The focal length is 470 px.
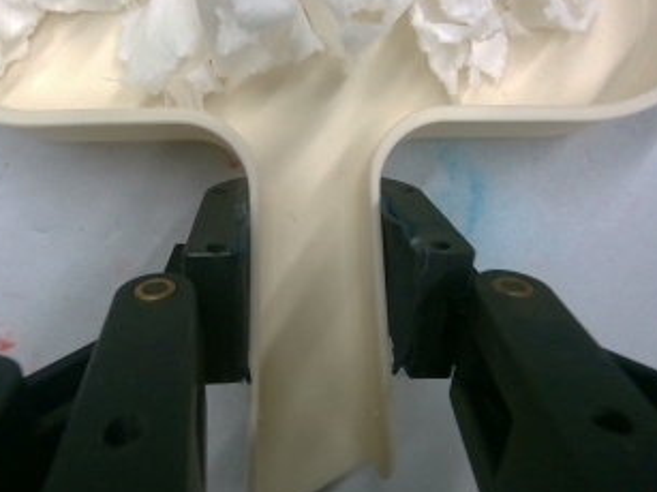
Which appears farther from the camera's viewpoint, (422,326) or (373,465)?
(373,465)

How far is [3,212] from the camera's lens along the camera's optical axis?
0.344 ft

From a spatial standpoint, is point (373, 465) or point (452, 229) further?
point (373, 465)

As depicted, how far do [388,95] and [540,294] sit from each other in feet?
0.182

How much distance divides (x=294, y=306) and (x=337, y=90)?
0.157 ft

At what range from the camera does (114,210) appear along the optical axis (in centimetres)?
10.7

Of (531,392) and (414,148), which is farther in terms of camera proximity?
(414,148)

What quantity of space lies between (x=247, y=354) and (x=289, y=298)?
0.025 metres

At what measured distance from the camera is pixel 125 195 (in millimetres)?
108

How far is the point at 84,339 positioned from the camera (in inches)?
4.11

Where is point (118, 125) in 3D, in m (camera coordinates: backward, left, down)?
(-0.082, 0.038, -0.022)

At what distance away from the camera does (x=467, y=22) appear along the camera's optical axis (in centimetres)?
9.9

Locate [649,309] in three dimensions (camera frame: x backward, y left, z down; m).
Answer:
(-0.118, -0.076, 0.015)

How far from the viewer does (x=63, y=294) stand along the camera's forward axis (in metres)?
0.105

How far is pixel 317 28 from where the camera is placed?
0.094 metres

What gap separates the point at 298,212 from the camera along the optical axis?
99 millimetres

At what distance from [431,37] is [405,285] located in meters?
0.056

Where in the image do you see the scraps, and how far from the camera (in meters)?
(206, 28), 0.090 meters
